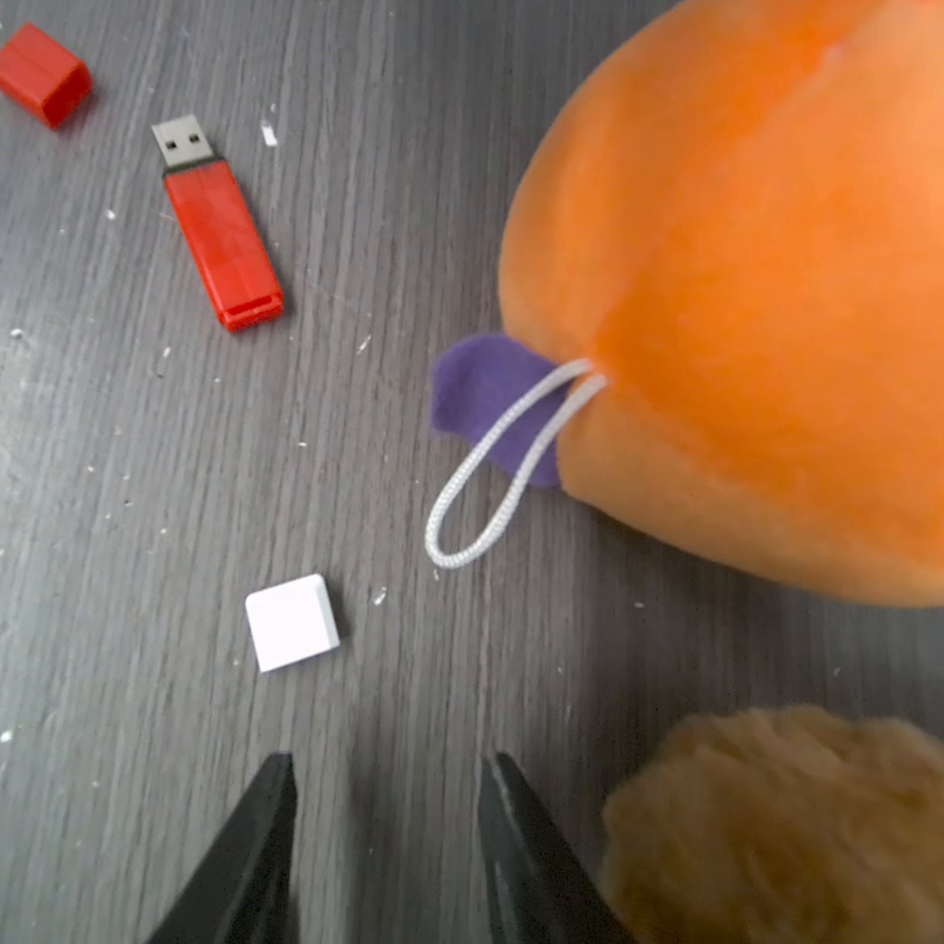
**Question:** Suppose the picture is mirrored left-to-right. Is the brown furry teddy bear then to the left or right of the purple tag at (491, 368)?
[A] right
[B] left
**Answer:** B

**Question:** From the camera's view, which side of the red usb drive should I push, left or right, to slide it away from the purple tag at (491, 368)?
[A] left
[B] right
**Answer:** B

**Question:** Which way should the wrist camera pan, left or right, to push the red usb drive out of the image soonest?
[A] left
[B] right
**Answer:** B

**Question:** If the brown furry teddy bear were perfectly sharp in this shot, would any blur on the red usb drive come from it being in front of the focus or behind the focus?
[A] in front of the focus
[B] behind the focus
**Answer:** B

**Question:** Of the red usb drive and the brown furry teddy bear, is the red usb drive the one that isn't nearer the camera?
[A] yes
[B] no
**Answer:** A

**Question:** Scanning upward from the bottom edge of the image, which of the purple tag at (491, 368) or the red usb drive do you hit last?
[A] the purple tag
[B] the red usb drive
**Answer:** B

